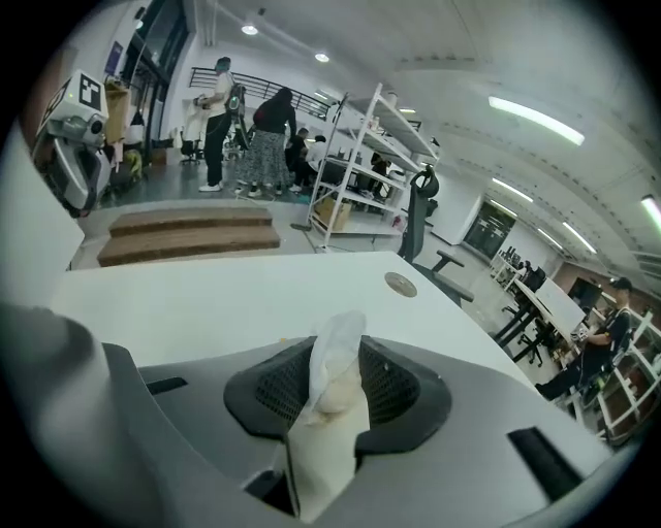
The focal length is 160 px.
- Distance of the table at pixel (207,299) from the lens (m)? Just the number.
= 0.113
- camera to pixel (381,383) distance pls
[m] Just the number.
= 0.077
- Work out whether pixel (438,316) or the tissue at pixel (333,376) is the more distant one.
= pixel (438,316)
- Which is the closer of the two, pixel (318,228) or pixel (203,326)?
= pixel (203,326)
- Estimate the camera's range to pixel (281,230). [m] Just the number.
= 1.972
- Given pixel (396,326) and pixel (329,186), return the one closer to the camera.
= pixel (396,326)
- Work out how far the tissue at pixel (333,376) is from the table at pixel (207,299). [m] Just the number.
= 0.123
